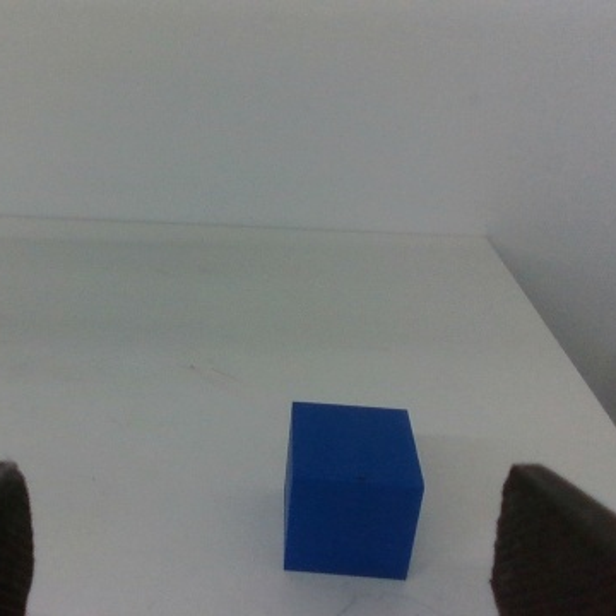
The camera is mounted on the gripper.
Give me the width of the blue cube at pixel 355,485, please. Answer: 4.9 centimeters.
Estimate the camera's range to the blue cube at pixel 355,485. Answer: 28.5 centimeters.
